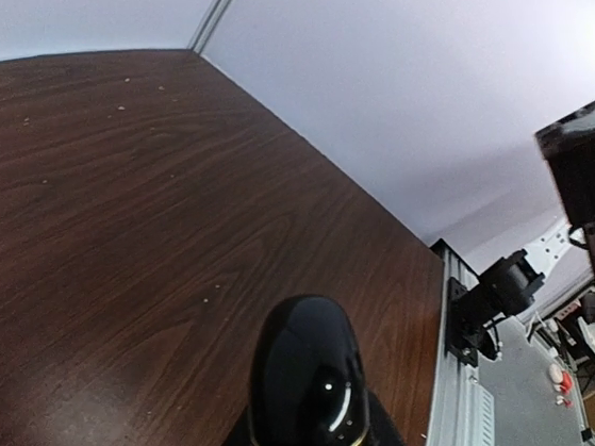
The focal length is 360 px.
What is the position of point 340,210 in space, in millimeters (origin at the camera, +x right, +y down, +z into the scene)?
(68, -20, 567)

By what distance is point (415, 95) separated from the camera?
63.5cm

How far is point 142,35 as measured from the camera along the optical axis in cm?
58.0

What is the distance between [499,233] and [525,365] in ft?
0.920

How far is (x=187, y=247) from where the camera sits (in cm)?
33.6

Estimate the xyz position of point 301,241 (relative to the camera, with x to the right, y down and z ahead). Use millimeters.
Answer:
(5, 23, 450)

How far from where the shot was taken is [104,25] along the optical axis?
484 mm

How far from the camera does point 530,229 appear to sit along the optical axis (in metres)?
0.640

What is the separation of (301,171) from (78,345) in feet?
1.444

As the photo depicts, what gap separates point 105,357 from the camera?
21.8 centimetres

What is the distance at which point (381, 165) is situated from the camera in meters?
0.713

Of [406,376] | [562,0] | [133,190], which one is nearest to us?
[133,190]

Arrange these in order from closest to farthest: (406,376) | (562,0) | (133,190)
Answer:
(133,190)
(406,376)
(562,0)

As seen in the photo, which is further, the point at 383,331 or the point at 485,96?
the point at 485,96

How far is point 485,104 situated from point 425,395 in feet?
1.721

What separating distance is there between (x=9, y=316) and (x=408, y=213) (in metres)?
0.700

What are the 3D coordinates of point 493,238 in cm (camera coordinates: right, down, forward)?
(41.4, 3.4, 67.9)

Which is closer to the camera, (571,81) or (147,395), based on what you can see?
(147,395)

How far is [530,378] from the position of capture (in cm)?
54.6

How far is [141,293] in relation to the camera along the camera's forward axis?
0.893 ft

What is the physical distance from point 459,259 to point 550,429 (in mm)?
414

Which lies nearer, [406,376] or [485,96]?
[406,376]

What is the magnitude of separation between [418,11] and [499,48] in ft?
0.553
